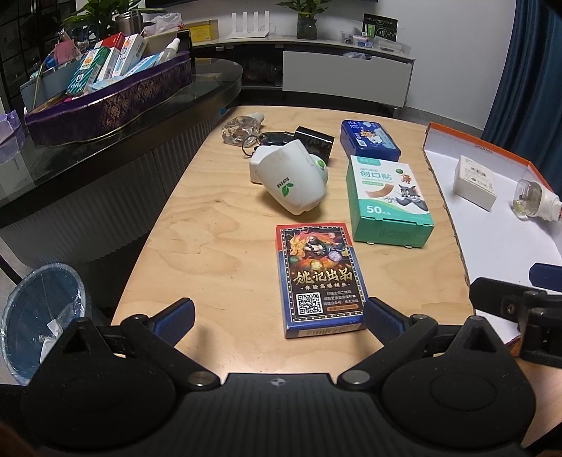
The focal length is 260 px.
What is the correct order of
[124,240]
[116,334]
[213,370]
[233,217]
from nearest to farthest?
[116,334]
[213,370]
[233,217]
[124,240]

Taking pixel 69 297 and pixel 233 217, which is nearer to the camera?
pixel 233 217

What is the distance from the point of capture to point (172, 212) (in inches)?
9.65

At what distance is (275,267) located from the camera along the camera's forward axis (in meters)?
0.205

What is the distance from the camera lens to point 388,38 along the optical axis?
1.037m

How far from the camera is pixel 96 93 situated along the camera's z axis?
0.684 feet

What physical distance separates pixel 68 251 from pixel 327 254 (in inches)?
16.35

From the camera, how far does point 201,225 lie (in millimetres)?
234

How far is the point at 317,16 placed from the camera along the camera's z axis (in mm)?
1081

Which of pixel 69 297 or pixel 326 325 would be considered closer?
pixel 326 325

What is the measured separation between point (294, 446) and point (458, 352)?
0.056m

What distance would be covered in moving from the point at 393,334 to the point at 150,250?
0.201 meters

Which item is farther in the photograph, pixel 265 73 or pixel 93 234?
pixel 265 73

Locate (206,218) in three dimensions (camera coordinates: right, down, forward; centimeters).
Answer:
(-7.0, -2.1, 24.1)

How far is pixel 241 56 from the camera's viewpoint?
108.0 cm

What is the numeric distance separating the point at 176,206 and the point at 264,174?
99 millimetres

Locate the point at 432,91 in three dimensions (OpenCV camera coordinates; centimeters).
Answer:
(98.9, -95.8, 128.5)

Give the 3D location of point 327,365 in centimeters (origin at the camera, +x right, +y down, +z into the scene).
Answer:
(3.0, 8.0, 15.2)

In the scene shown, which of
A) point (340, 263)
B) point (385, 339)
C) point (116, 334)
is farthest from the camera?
point (340, 263)

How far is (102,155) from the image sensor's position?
230 mm

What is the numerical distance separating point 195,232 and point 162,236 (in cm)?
3.3

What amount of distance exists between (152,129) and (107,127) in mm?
61

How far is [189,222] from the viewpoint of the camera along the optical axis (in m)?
0.237
